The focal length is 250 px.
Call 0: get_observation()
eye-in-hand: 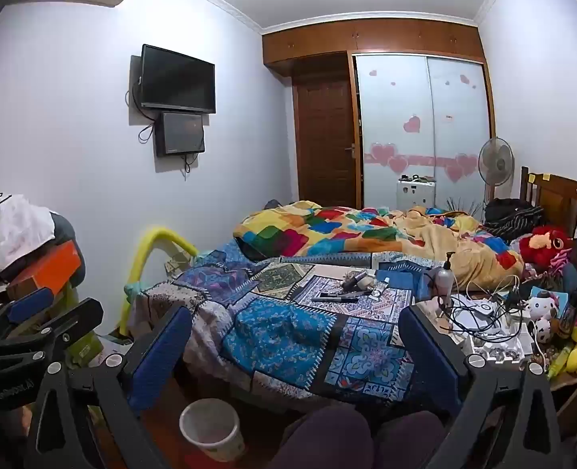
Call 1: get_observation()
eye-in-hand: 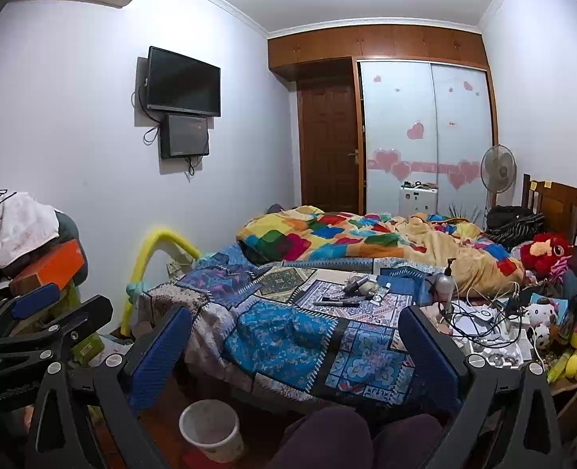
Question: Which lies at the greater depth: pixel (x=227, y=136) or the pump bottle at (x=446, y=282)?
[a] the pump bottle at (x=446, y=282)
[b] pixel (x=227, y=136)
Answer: b

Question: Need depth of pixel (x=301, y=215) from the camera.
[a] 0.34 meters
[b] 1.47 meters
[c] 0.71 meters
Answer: b

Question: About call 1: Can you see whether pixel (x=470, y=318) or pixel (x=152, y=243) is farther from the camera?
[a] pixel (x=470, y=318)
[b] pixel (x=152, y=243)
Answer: b

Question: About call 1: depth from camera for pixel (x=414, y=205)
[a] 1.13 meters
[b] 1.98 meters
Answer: b

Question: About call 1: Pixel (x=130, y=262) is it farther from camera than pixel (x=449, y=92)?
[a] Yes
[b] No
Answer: b

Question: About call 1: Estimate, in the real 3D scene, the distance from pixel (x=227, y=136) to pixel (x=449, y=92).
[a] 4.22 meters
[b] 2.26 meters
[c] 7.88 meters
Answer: b

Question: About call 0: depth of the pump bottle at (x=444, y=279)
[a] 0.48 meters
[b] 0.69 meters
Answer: b

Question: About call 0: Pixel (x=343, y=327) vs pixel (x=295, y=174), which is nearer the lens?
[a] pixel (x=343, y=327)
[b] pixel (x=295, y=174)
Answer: a

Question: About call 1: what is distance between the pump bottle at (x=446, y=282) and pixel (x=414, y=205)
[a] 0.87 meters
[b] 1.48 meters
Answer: b

